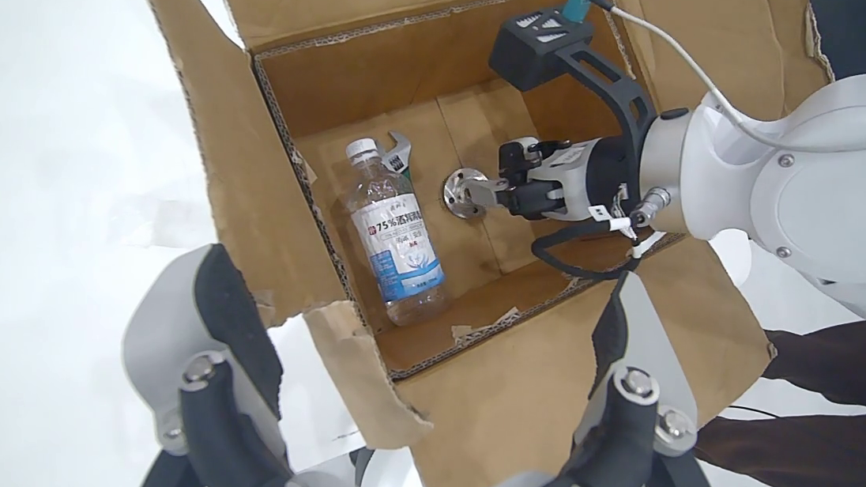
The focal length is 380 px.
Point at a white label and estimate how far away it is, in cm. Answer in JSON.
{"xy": [393, 232], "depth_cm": 34.7}
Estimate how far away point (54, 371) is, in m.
0.322
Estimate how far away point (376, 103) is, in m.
0.385
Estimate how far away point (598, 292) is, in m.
0.286
